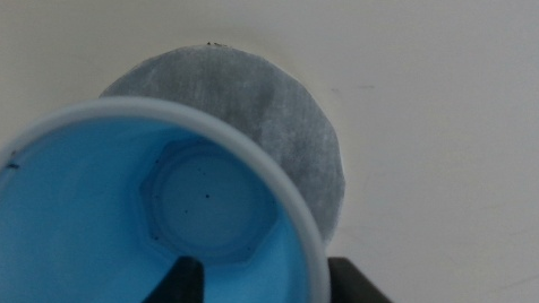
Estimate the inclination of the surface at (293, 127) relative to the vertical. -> 88°.
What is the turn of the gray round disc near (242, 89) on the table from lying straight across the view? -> 33°.
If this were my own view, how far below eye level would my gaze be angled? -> 83°.
